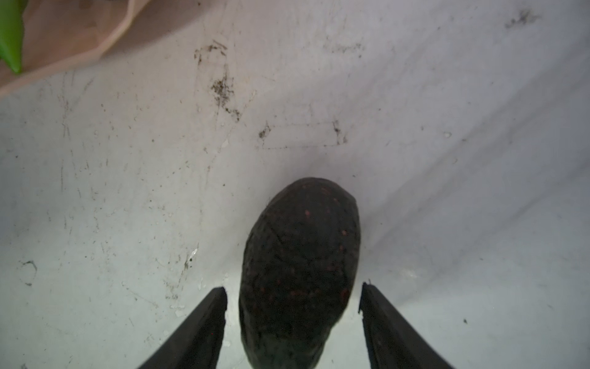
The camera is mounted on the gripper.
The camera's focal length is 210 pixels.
(1) Could you tell me how far to the left or right the blackish bumpy oval fruit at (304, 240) is from the fingers?
Solution: 0.5 cm to the right
(2) In the wrist cam, what up/down offset separates the end effector's pointing axis from the blackish bumpy oval fruit?
a) 2.8 cm up b) 2.8 cm down
Solution: a) 2.8 cm up
